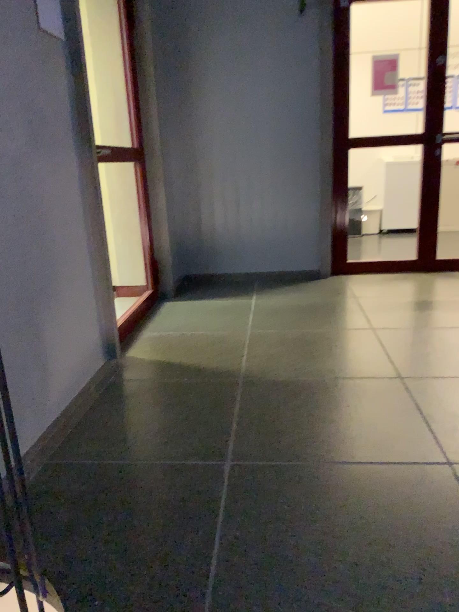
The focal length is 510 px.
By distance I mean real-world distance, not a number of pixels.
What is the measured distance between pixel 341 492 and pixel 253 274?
289 centimetres

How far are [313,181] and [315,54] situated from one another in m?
0.92

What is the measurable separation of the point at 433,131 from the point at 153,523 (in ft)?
11.9

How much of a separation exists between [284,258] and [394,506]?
9.63 ft

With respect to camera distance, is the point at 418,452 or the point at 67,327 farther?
the point at 67,327

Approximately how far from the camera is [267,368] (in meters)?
2.48

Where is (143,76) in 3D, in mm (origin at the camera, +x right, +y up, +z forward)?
(-609, 1594, 3623)

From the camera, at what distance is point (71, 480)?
5.40 ft

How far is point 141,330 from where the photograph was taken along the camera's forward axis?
3.14m

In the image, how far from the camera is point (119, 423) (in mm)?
2018

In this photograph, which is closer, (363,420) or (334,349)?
(363,420)

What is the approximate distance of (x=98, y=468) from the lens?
1711 millimetres

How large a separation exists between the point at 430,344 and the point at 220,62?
8.68ft

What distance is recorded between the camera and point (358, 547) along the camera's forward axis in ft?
4.34

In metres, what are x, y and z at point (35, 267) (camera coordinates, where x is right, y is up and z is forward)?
(-0.70, 0.11, 1.83)

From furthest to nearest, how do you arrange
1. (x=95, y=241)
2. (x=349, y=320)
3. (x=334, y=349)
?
(x=349, y=320) → (x=334, y=349) → (x=95, y=241)

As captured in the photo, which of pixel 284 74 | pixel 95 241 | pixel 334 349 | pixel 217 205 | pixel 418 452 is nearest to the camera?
pixel 418 452

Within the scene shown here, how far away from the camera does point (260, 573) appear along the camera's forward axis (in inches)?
49.5

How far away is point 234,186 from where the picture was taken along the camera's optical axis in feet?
13.5

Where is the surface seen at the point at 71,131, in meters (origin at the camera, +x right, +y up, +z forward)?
(-0.67, 0.71, 2.15)

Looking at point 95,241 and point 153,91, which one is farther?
point 153,91

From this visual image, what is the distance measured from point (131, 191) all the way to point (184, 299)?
34.8 inches

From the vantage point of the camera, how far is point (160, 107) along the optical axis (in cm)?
400
